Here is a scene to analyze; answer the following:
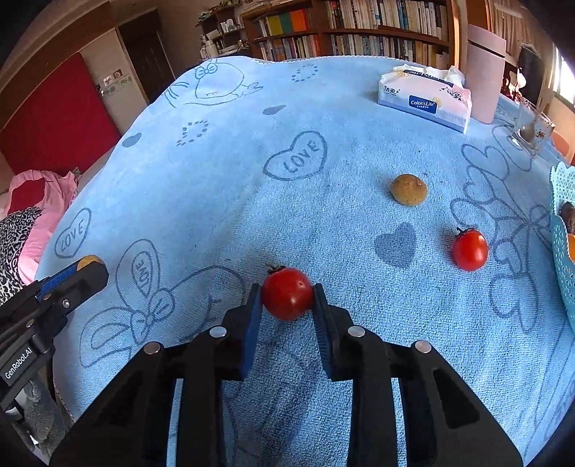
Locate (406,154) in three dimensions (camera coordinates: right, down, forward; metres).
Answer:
(0.119, -0.080, 0.184)

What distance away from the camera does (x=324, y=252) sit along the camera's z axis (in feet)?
0.482

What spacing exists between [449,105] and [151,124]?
42.4 centimetres

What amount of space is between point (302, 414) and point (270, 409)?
0.018 m

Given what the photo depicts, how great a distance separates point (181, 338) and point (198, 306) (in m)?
0.027

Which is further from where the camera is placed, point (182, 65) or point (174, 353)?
point (182, 65)

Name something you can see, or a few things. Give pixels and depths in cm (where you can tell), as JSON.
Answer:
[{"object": "tissue pack", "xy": [426, 101], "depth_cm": 19.3}, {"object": "pink canister", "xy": [485, 72]}, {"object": "spoon", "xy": [532, 131]}, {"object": "red cherry tomato", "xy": [286, 294], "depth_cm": 11.0}, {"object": "blue towel", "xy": [251, 201], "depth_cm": 18.4}]

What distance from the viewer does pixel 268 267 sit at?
148mm

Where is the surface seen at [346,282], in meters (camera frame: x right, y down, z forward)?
(0.038, 0.030, 0.131)

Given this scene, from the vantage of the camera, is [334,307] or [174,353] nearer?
[174,353]

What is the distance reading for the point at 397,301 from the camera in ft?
0.384

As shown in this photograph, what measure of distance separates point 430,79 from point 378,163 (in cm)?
16.7

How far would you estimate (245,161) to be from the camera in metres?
0.221

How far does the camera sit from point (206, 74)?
1.037 ft

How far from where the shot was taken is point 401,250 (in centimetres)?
13.5

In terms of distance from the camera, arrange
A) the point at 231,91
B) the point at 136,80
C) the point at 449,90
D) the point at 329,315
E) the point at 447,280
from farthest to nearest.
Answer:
the point at 136,80, the point at 231,91, the point at 449,90, the point at 447,280, the point at 329,315

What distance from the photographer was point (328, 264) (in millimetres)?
141

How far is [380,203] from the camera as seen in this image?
6.27 inches
